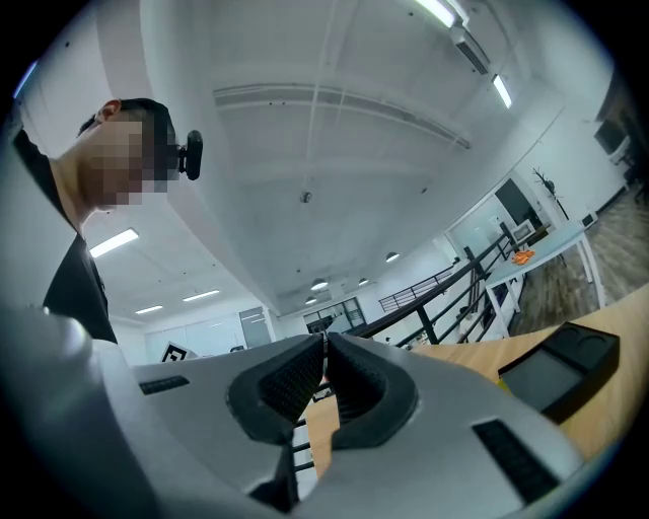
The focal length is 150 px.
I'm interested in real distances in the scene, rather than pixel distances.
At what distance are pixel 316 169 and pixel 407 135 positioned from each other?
1958 millimetres

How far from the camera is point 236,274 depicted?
207.4cm

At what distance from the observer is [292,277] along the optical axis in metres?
5.940

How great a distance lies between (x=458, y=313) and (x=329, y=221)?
409.0 cm

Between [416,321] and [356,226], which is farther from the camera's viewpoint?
[416,321]

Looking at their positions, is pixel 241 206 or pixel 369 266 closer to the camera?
pixel 241 206

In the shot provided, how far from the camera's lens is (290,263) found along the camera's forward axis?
5116 millimetres

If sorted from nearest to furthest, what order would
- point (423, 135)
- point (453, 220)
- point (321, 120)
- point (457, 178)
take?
1. point (321, 120)
2. point (423, 135)
3. point (457, 178)
4. point (453, 220)

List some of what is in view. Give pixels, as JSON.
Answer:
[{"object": "black tray", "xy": [561, 370]}]

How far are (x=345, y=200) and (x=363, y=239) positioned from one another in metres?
2.443

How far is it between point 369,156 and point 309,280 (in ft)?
17.553

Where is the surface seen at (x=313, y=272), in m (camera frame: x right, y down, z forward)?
(-0.505, 0.588, 6.275)

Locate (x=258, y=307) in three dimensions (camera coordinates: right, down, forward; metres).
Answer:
(-2.396, 1.755, 5.012)

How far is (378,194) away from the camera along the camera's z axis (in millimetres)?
3763

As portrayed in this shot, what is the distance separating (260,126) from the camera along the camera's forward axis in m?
1.572

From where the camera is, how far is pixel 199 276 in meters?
4.184

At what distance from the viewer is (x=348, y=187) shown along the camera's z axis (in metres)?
3.217

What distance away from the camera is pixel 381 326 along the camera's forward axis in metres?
0.999
